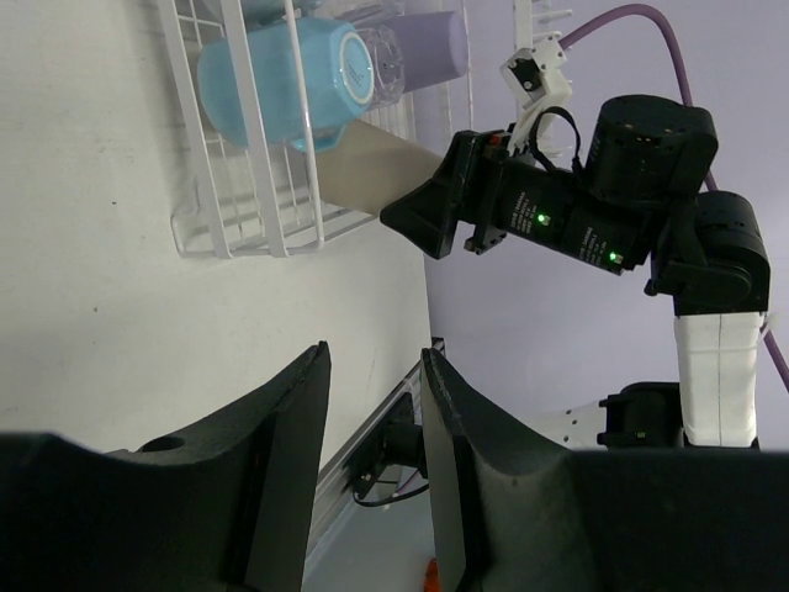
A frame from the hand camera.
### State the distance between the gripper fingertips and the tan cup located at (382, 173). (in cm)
From the end effector fingertips to the tan cup located at (382, 173) it is 31.6 cm.

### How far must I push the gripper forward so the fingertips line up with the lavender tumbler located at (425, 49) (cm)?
Depth-wise, along the approach, the lavender tumbler located at (425, 49) lies in front of the fingers by 39.8 cm.

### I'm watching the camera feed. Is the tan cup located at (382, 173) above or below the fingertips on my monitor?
The tan cup located at (382, 173) appears above the fingertips in the photo.

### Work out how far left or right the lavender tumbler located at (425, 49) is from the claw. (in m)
Measured sideways from the fingers, the position of the lavender tumbler located at (425, 49) is 0.033 m right.

